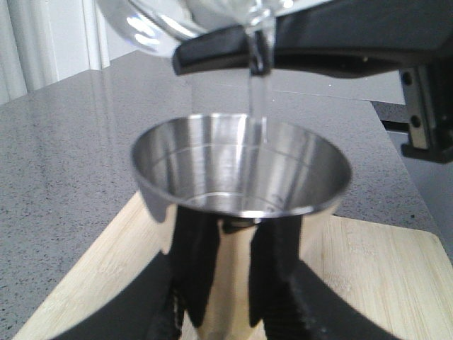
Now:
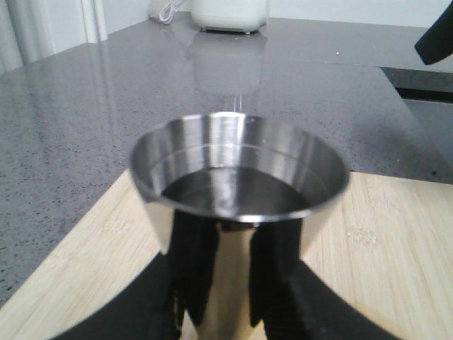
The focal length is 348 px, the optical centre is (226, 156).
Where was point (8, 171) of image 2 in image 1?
[11, 207]
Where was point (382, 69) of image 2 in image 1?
[372, 103]
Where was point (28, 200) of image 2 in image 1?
[29, 238]
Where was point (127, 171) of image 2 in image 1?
[123, 208]
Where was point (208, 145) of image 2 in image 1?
moved
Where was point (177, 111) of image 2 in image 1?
hidden
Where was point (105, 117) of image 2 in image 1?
[104, 151]
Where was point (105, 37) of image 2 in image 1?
[107, 63]
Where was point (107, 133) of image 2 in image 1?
[105, 168]
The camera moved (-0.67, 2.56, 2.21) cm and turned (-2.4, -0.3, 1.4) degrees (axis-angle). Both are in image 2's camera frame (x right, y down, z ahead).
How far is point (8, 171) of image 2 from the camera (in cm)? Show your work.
Same point in image 1: (11, 207)
Lens distortion: small
Without the rotation = (11, 207) rotated by (2.4, 0.3, -1.4) degrees = (16, 197)
Shift in y = 197 - 171 = 26 px
Pixels from centre = 197 - 156 = 41 px
Depth = (focal length · move down - pixels from centre · move ahead) / shift = (348 · 2.56 - 41 · 2.21) / 26 = (890.88 - 90.61) / 26 = 800.27 / 26 = 30.8 cm
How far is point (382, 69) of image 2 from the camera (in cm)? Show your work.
Same point in image 1: (372, 103)
Lens distortion: small
Without the rotation = (372, 103) rotated by (2.4, 0.3, -1.4) degrees = (374, 84)
Shift in y = 84 - 69 = 15 px
Pixels from centre = 84 - 156 = -72 px
Depth = (focal length · move down - pixels from centre · move ahead) / shift = (348 · 2.56 - (-72) · 2.21) / 15 = (890.88 - (-159.12)) / 15 = 1050 / 15 = 70.0 cm
